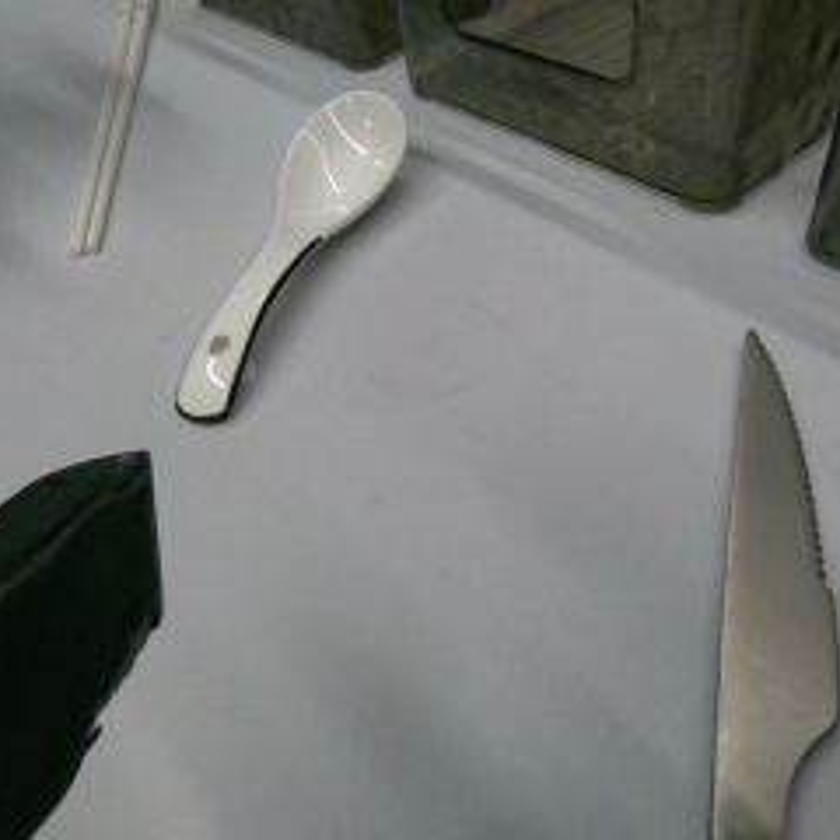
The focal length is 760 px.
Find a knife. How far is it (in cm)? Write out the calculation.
Position in the image: (775, 659)
Edges: (727, 584), (829, 589)
Size in the image = sqrt((829 - 727)^2 + (589 - 584)^2) = 102 px
Real size: about 1.9 cm
Distance from the camera = focal length * real size / size in the image = 760 * 1.9 / 102 = 14.2 cm
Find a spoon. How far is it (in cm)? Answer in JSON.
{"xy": [344, 155], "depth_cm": 25.4}
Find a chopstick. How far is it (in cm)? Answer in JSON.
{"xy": [85, 239], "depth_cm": 27.0}
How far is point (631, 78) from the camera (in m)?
0.22
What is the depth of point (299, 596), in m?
0.16
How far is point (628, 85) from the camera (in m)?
0.23
